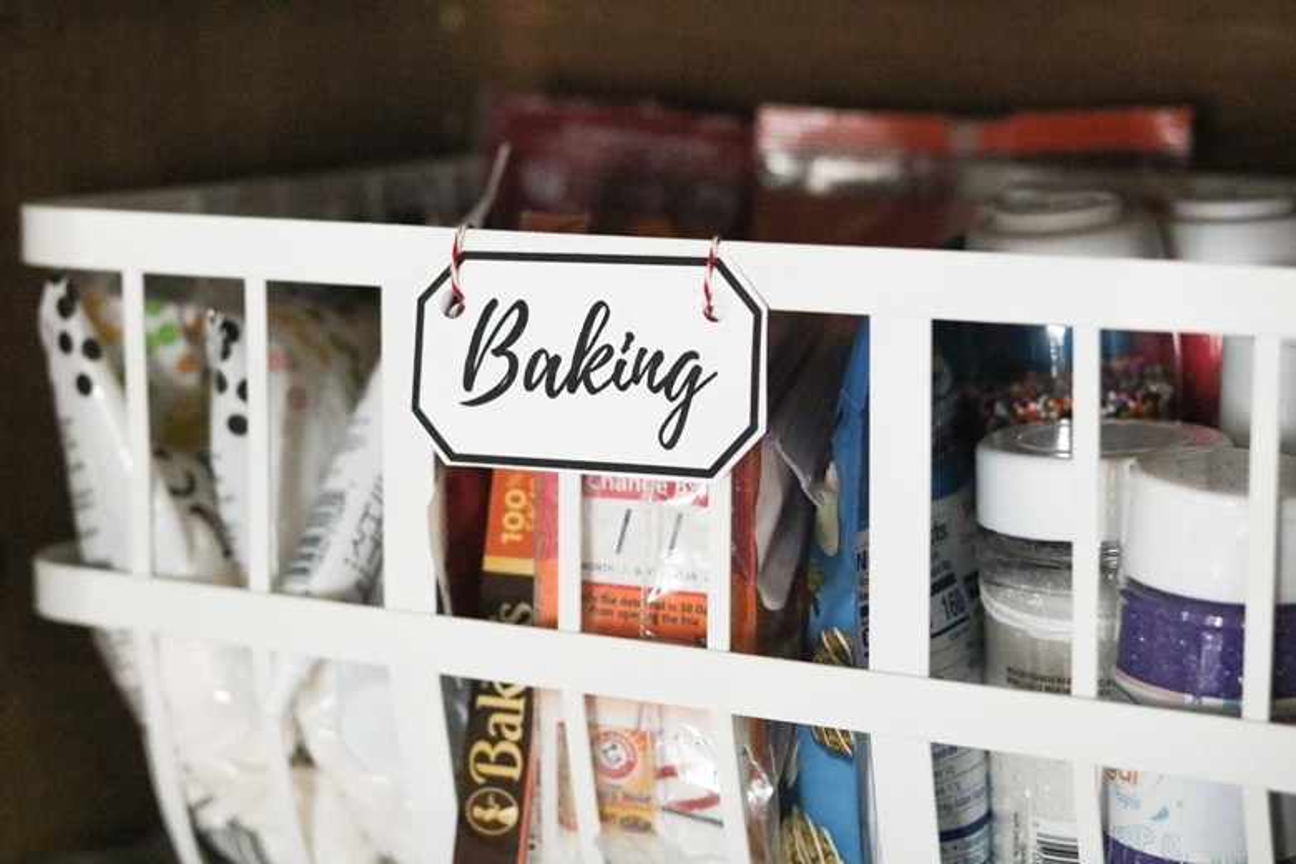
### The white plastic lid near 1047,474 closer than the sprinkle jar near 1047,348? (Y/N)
Y

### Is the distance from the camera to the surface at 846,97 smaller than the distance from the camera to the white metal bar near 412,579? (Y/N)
N

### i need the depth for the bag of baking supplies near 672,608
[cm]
Estimated at 59.1 centimetres.

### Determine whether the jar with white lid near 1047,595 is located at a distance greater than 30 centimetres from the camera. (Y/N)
Y

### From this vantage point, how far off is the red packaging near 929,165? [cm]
About 83.9 centimetres.

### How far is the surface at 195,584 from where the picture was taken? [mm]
Close to 632 millimetres.

